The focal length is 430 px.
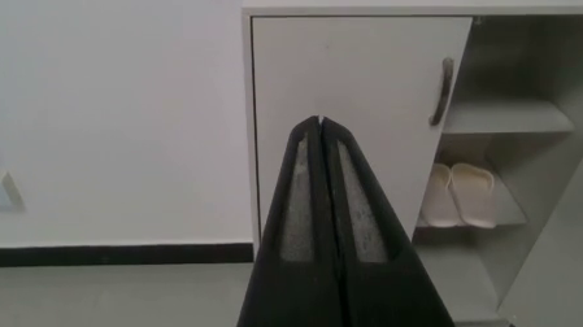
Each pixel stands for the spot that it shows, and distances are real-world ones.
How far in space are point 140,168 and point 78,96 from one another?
18.9cm

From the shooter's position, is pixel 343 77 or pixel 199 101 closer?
pixel 343 77

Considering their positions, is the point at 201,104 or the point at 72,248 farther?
the point at 72,248

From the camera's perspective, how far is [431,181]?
805 mm

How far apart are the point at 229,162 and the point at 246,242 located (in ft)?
0.79

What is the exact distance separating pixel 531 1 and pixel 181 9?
19.77 inches

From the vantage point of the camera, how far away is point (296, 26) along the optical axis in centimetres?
43.0

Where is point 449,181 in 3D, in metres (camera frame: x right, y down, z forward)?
(0.299, 0.033, 0.808)

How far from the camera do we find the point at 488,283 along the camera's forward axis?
903 mm

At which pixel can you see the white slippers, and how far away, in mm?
(468, 192), 793 mm

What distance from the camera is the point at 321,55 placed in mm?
452

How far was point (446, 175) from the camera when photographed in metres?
0.81

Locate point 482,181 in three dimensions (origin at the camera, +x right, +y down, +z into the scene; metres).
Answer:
(0.360, 0.033, 0.808)

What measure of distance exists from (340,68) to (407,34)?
0.08m

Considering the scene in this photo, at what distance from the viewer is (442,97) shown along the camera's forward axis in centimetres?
49.8

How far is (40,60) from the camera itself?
0.73 metres

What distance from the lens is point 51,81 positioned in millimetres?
749

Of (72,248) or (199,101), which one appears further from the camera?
(72,248)
